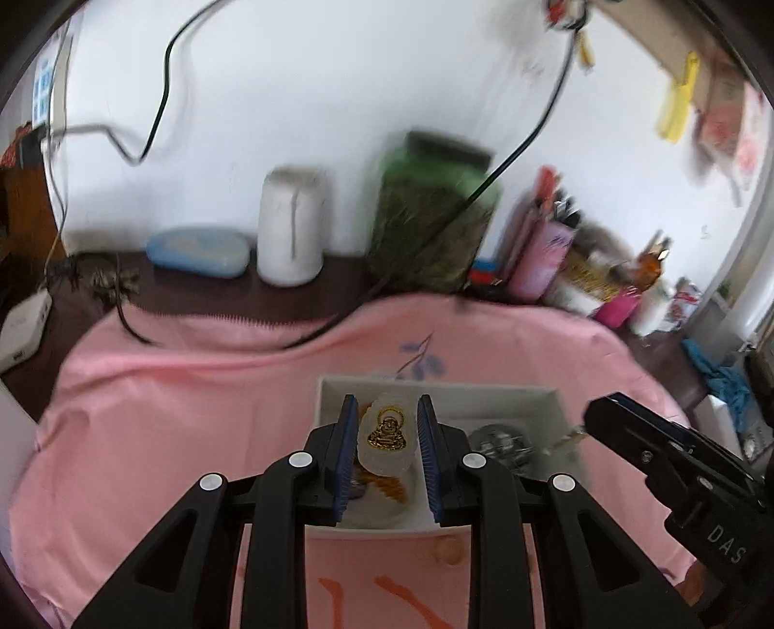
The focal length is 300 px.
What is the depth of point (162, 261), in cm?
28.5
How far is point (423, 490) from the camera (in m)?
0.18
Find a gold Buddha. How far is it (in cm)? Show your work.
Pixel: (388, 438)
Opposite edges: (385, 450), (394, 406)
Size in pixels = √((394 − 385)² + (450 − 406)²) = 45 px
Physical size ≈ 2.0 cm
Distance from the camera = focal length × physical size / size in pixels = 300 × 2.0 / 45 = 13.3 cm
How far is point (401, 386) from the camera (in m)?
0.19
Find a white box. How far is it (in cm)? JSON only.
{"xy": [468, 407], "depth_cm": 21.5}
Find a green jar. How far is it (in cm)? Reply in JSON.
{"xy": [431, 175], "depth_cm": 23.9}
